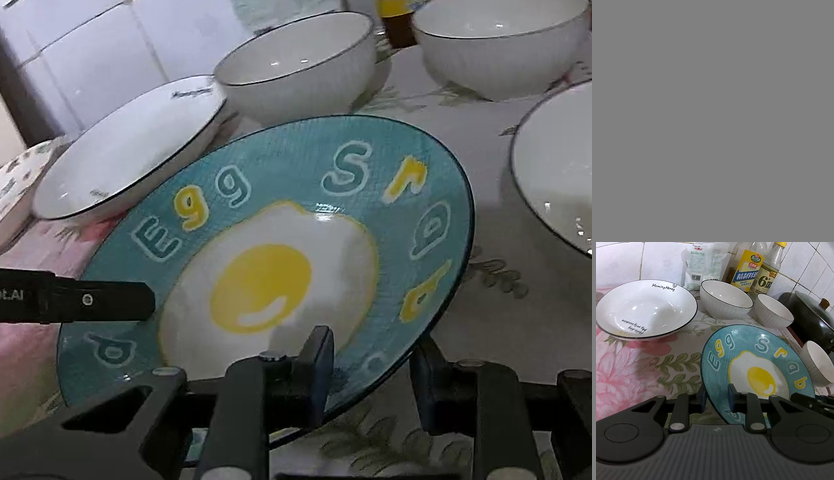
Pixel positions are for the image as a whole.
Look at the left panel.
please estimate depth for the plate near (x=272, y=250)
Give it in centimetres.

22.6 centimetres

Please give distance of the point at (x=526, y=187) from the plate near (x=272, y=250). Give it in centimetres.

11.8 centimetres

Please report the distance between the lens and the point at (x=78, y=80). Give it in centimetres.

54.6 centimetres

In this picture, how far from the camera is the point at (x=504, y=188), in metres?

0.232 metres

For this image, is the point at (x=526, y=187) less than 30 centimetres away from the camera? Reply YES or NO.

YES

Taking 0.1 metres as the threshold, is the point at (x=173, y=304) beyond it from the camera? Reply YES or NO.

YES

